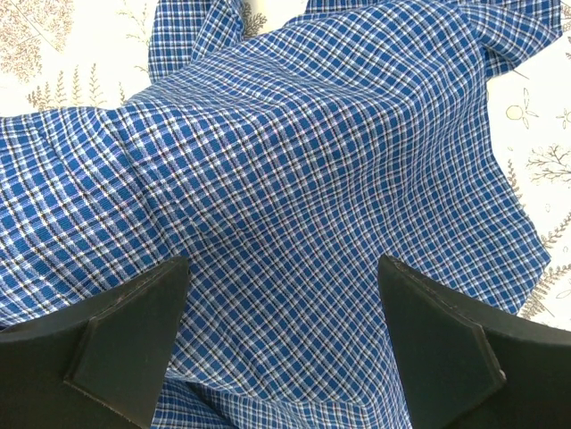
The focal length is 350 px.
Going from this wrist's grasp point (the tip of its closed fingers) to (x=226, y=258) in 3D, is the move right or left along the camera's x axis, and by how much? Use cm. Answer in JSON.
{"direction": "left", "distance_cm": 2.5}

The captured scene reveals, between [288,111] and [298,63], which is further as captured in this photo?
[298,63]

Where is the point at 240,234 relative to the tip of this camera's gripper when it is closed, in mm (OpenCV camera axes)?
(-18, -12, 1)

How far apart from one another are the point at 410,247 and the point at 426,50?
10.4 centimetres

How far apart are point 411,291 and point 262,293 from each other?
0.241 feet

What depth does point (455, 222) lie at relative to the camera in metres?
0.209

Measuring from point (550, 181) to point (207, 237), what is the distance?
0.190 meters

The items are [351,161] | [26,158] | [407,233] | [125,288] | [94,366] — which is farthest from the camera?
[407,233]

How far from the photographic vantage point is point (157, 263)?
13.5 cm

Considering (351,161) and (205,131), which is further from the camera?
(351,161)

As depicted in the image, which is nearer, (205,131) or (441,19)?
(205,131)

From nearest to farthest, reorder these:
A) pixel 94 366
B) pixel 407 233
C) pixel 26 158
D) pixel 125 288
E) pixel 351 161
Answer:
1. pixel 94 366
2. pixel 125 288
3. pixel 26 158
4. pixel 351 161
5. pixel 407 233

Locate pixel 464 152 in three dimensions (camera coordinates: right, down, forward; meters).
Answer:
(0.102, -0.038, 0.199)

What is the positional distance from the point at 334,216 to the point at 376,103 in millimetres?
55

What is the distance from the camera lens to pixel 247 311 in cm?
15.9

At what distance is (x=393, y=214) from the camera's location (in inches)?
7.63

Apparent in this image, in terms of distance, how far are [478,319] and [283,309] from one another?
98 mm

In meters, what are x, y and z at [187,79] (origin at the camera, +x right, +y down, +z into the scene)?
(-0.050, -0.071, 0.179)

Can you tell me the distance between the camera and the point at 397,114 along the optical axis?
0.507 ft

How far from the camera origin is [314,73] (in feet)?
0.556

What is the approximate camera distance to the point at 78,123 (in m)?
0.132

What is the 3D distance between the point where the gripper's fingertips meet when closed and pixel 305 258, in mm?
23

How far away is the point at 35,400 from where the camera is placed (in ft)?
0.200

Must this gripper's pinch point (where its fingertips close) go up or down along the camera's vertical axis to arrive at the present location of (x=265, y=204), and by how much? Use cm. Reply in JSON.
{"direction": "up", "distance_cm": 2.5}

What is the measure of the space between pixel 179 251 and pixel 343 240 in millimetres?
81

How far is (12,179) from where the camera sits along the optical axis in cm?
12.3

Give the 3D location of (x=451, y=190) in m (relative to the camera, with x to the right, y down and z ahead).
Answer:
(0.097, -0.016, 0.204)
